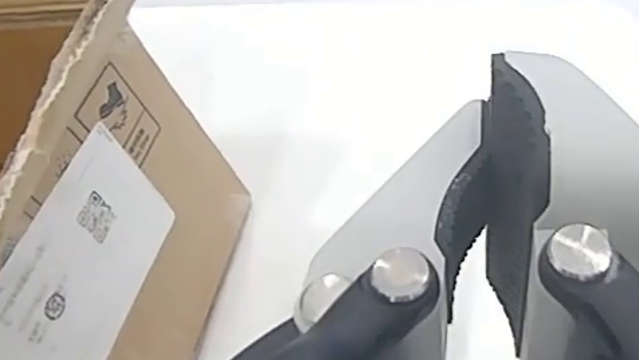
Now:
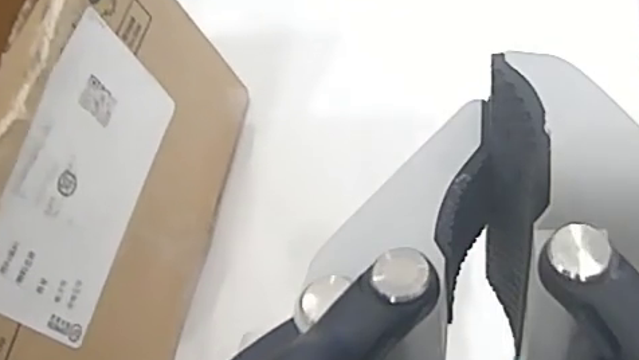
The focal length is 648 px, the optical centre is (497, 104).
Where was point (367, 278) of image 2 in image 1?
on the gripper
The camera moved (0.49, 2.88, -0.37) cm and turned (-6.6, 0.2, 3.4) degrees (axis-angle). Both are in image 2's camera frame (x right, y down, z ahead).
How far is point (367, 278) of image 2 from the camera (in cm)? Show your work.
Match in image 1: it moves with the camera, so can't triangulate
Depth by eye ≈ 8.6 cm
